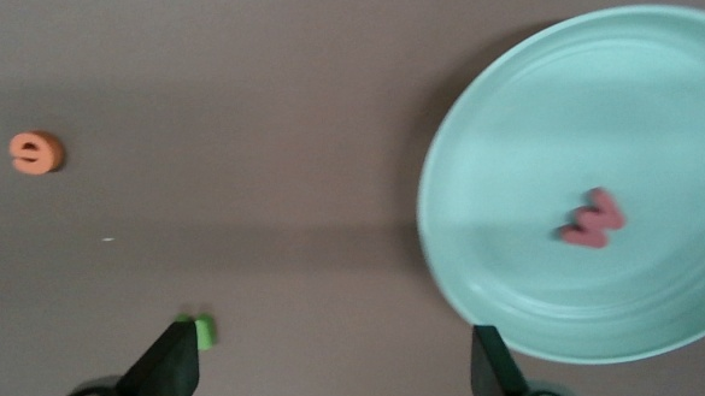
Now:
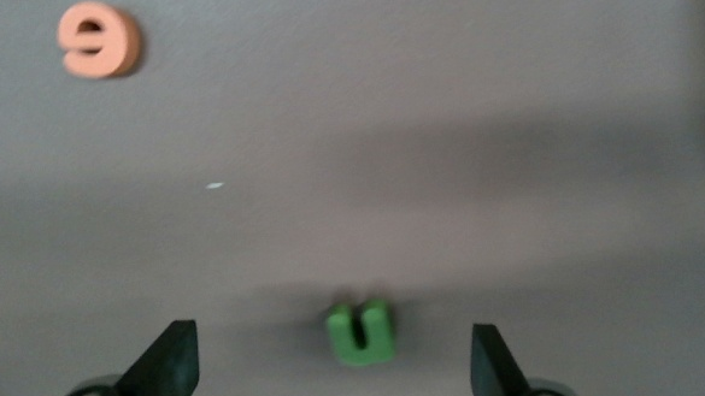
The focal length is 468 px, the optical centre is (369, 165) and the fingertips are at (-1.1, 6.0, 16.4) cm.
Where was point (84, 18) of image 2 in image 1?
[26, 142]
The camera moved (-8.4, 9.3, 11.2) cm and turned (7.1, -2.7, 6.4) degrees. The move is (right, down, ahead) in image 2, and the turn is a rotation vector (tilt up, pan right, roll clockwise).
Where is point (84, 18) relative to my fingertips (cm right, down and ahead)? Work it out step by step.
Match in image 1: (26, 142)
Lens distortion: small
With the camera's turn undone = (26, 142) rotated by (-7.1, 2.7, -6.4) degrees = (59, 236)
Parallax in y = 236 − 18 = 218 px
Pixels from centre = 236 − 165 = 71 px
Depth = (focal length × move down − pixels from centre × move ahead) ÷ parallax = (468 × 9.3 − 71 × 11.2) ÷ 218 = (4352.4 − 795.2) ÷ 218 = 3557.2 ÷ 218 = 16.3 cm
Right of the camera = (x − centre x) × depth ÷ focal length = (84 − 369) × 16.3 ÷ 468 = -9.9 cm
Down from the camera = (y − centre y) × depth ÷ focal length = (18 − 165) × 16.3 ÷ 468 = -5.1 cm
From the fingertips = (right, down, depth) − fingertips = (-9.9, -5.1, 16.3) − (-1.1, 6.0, 16.4) = (-8.8, -11.1, -0.1) cm
Between the fingers? no
